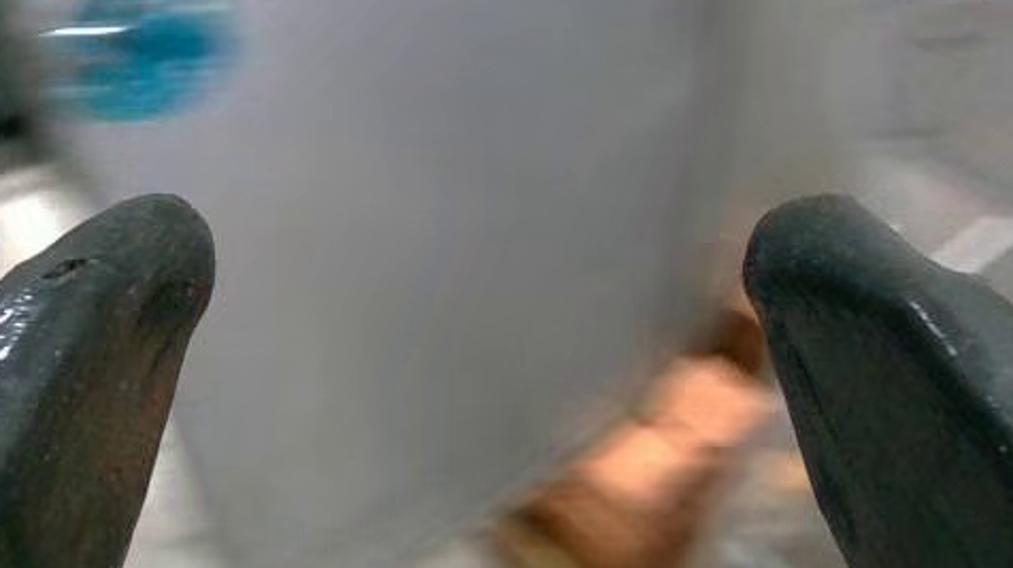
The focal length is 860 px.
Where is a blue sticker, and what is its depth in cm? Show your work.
Pixel: (150, 47)
Endpoints: (62, 57), (234, 38)
Apparent span = sqrt((234 - 62)^2 + (57 - 38)^2) = 173 px
Real span ≈ 7.8 cm
Distance from the camera = focal length * real span / apparent span = 860 * 7.8 / 173 = 38.8 cm
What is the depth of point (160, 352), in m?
0.087
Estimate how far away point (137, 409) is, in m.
0.080
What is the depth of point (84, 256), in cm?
7.8
